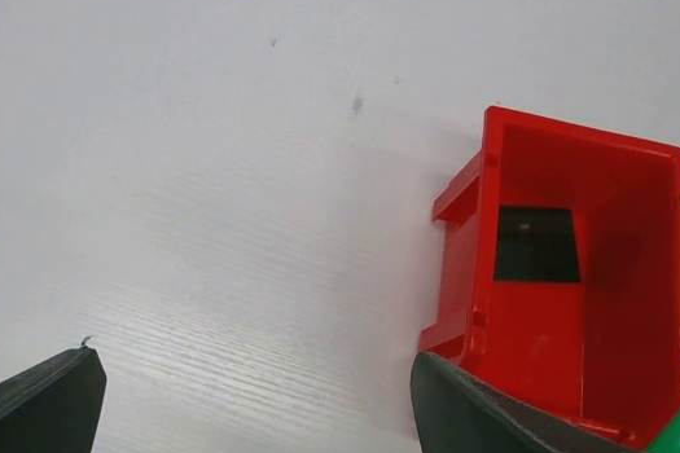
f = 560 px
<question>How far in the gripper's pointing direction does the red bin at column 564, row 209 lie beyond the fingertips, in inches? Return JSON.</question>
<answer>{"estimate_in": 8.1}</answer>
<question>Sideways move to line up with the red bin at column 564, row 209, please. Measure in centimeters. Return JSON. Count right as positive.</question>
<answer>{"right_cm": 19.9}</answer>
